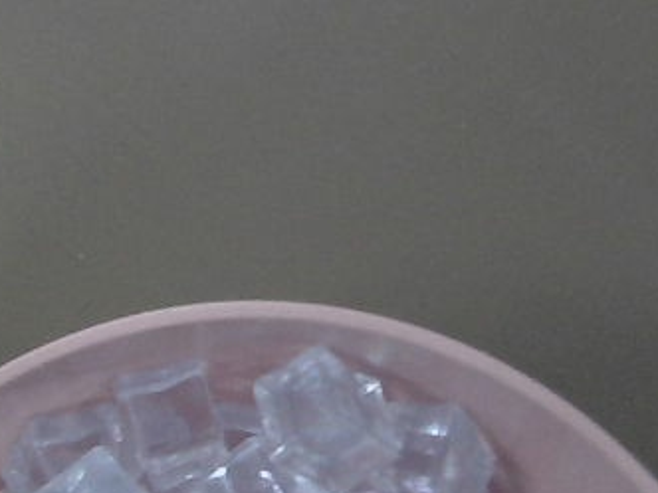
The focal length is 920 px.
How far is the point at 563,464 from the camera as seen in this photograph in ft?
0.771

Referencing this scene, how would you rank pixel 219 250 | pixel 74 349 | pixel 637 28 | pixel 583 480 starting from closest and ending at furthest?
pixel 74 349 → pixel 583 480 → pixel 219 250 → pixel 637 28

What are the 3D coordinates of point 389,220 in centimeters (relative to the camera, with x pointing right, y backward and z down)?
(1.8, -28.6, -0.8)

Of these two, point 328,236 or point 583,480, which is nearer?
point 583,480

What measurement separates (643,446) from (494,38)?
13.4cm

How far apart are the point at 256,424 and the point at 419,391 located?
3.8 cm

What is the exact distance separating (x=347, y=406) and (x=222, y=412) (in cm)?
2.8

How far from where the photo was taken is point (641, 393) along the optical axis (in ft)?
0.931

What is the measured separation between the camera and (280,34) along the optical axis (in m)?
0.294

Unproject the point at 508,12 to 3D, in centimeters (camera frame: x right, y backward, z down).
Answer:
(5.7, -30.2, -7.5)

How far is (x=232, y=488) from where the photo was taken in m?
0.207

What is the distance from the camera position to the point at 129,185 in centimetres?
28.1

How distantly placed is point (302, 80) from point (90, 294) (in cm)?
9.4

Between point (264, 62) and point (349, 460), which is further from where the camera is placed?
point (264, 62)

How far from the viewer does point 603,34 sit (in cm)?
30.4

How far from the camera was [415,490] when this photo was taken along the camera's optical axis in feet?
0.697

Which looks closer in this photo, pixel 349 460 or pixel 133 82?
pixel 349 460

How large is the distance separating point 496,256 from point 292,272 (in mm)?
63

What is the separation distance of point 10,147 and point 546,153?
0.546 feet

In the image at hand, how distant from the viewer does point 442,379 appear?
0.223m

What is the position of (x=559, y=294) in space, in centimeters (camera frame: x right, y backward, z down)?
(7.0, -28.7, 1.5)

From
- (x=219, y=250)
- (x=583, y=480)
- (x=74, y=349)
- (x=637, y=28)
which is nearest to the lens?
(x=74, y=349)

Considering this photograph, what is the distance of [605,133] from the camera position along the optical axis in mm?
298
